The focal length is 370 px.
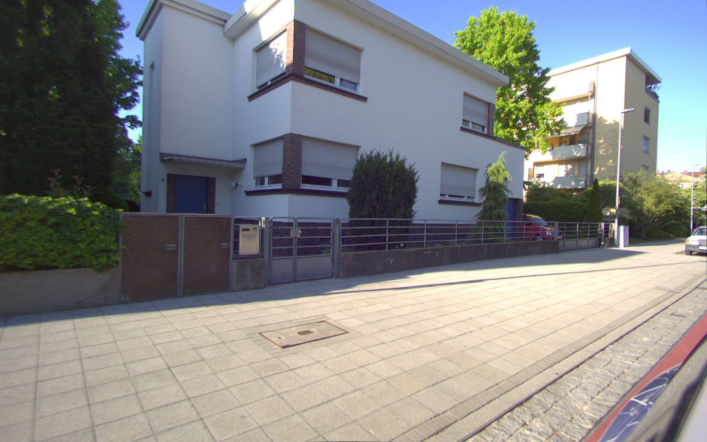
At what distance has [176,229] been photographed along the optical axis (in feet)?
18.1

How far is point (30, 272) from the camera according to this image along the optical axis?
447 cm

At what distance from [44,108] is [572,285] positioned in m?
11.7

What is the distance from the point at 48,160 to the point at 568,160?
128 ft

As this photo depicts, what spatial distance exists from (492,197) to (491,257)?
11.9ft

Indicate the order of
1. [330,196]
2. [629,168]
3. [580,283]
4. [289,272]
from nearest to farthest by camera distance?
1. [289,272]
2. [580,283]
3. [330,196]
4. [629,168]

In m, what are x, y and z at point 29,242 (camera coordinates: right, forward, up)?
(-3.79, 4.34, -0.30)

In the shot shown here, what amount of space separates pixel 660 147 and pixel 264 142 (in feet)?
143

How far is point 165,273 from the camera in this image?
5.44 meters

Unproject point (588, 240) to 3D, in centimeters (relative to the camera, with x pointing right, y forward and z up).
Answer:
(1158, 1762, -109)

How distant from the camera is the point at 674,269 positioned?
11.4 metres

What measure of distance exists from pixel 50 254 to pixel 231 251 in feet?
7.66

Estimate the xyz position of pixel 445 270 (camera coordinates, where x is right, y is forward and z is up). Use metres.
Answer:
(2.31, 8.75, -1.24)

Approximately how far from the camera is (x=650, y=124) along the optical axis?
3528cm

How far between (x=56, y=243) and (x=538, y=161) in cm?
4061

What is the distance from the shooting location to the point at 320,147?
11.0 meters

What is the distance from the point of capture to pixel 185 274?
563 cm

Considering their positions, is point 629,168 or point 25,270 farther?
point 629,168

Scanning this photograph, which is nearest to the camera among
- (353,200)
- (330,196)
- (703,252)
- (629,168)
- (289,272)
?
(289,272)

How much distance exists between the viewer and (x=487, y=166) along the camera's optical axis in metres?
16.8

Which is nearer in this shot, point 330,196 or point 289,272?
point 289,272

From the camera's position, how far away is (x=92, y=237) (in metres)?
4.79

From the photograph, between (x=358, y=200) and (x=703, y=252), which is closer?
(x=358, y=200)
